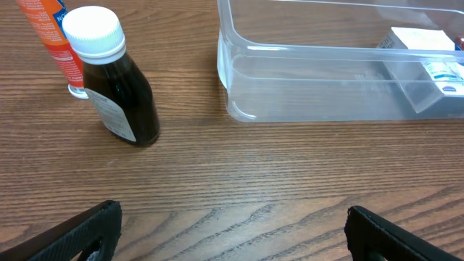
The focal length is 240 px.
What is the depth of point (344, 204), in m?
0.203
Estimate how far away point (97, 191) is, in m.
0.187
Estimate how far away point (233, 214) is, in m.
0.189
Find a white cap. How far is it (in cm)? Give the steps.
Location: (92, 28)
Edges: (70, 44), (120, 25)
Size in the image = √((120 − 70)² + (44 − 25)²) = 53 px
Actual size ≈ 2.9 cm
Distance = focal length × actual size / size in the image = 240 × 2.9 / 53 = 13.1 cm
